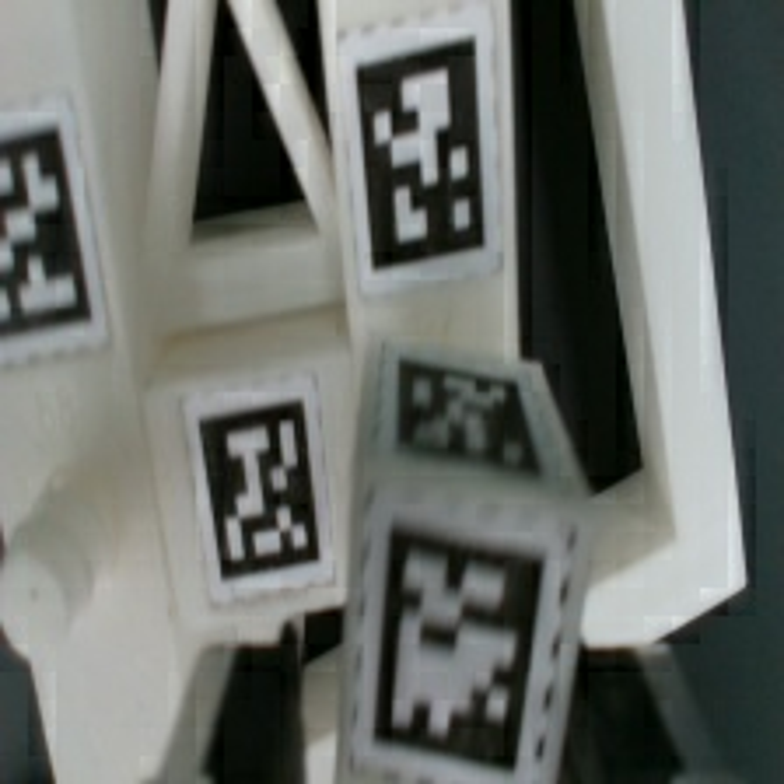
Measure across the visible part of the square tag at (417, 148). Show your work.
True span ≈ 2.4 cm
Edges: (351, 154), (494, 142)
Span in the image = √((494 − 351)² + (154 − 142)²) = 144 px
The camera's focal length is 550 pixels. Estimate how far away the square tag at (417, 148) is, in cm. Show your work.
Distance from the camera = focal length × true span ÷ span in the image = 550 × 2.4 ÷ 144 = 9.2 cm
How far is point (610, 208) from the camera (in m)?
0.187
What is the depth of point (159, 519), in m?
0.106
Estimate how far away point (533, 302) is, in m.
0.200
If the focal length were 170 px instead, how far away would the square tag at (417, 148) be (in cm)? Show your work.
Distance from the camera = focal length × true span ÷ span in the image = 170 × 2.4 ÷ 144 = 2.8 cm
